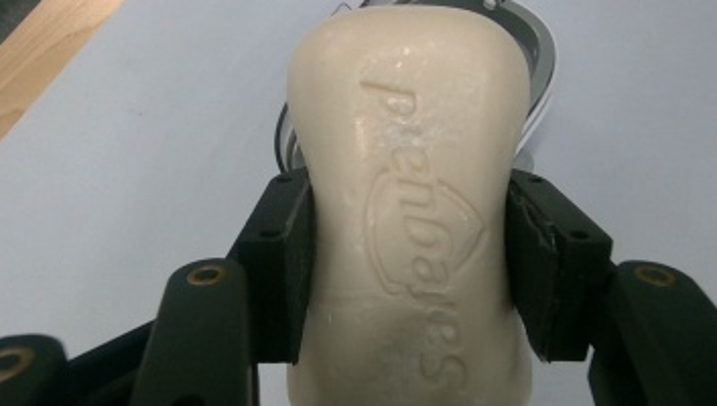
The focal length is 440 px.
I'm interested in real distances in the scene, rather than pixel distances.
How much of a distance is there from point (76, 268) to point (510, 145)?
23.6 cm

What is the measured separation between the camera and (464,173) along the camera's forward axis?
85 mm

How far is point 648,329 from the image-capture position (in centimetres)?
5.8

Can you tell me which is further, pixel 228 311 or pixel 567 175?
pixel 567 175

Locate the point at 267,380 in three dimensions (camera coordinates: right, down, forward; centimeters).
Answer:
(-4.5, 8.8, 21.7)

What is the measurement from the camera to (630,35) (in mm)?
234

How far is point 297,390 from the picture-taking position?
9.1cm

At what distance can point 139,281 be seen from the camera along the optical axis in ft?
0.762

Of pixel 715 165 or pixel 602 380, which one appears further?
pixel 715 165

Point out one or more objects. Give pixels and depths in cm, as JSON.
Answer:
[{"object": "dish", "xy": [531, 39], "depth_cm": 18.6}]

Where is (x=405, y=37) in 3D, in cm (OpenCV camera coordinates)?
(0.9, -3.2, 8.5)

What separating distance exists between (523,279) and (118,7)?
0.281 meters

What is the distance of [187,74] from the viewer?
253 mm

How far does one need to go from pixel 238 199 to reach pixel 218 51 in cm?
8.7

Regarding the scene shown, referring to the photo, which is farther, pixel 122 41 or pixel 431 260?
pixel 122 41

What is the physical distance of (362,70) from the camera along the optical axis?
0.085 metres

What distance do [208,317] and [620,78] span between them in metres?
0.247

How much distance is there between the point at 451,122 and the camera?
0.084m
